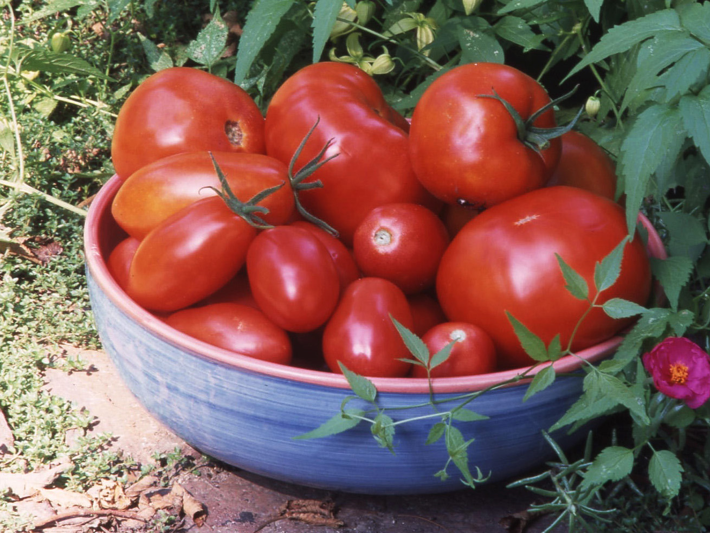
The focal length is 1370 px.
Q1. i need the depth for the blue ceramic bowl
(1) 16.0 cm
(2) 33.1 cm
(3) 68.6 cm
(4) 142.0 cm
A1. 3

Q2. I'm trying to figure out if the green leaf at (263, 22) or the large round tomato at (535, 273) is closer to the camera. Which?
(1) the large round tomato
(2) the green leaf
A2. 1

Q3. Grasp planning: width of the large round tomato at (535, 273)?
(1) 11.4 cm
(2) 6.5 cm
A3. 1

